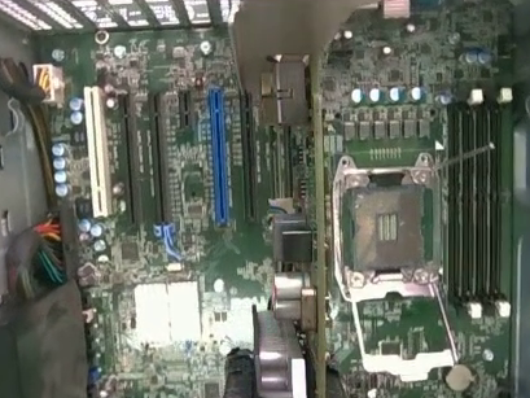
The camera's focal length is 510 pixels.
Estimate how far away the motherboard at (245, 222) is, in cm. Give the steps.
Physical span ≈ 30.7 cm
Opposite edges: (78, 243), (510, 190)
Span in pixels = √((510 − 78)² + (243 − 190)²) = 435 px
Depth = focal length × physical span ÷ span in pixels = 510 × 30.7 ÷ 435 = 36.0 cm
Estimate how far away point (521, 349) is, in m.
0.36
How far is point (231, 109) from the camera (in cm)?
35.0
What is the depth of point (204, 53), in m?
0.35
